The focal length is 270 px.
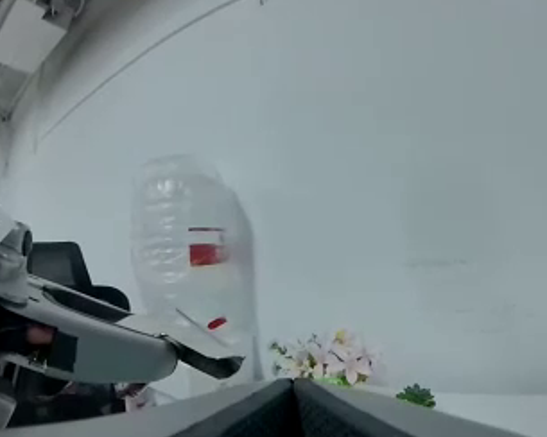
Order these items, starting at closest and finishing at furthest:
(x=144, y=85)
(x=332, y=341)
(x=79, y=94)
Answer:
1. (x=332, y=341)
2. (x=144, y=85)
3. (x=79, y=94)

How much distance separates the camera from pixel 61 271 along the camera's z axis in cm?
55.8

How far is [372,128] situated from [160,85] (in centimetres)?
103.9

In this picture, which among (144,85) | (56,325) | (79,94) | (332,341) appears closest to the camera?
(56,325)

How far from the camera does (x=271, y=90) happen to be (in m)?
0.877

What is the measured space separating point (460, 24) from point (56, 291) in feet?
3.309

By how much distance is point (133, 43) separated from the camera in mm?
1446

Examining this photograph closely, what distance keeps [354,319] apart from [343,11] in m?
0.965

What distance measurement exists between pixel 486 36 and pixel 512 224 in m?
0.523

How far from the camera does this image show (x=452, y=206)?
0.577 meters

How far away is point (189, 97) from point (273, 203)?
0.641 metres

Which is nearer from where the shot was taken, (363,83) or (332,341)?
(332,341)

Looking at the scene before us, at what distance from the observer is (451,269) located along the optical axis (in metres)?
0.563

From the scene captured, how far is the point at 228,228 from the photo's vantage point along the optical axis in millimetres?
823

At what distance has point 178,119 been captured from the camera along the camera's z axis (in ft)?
3.631

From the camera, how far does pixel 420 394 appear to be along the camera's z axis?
0.385 m

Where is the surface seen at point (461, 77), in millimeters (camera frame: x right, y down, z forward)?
(484, -383, 585)

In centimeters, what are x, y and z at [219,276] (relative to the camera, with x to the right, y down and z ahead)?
(-15.5, 16.5, 75.7)

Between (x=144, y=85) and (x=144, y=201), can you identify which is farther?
(x=144, y=85)

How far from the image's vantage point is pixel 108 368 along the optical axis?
0.404 feet

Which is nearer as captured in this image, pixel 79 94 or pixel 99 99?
pixel 99 99

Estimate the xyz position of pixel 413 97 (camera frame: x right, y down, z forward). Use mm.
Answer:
(366, -331, 647)

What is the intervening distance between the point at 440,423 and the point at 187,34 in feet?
5.031
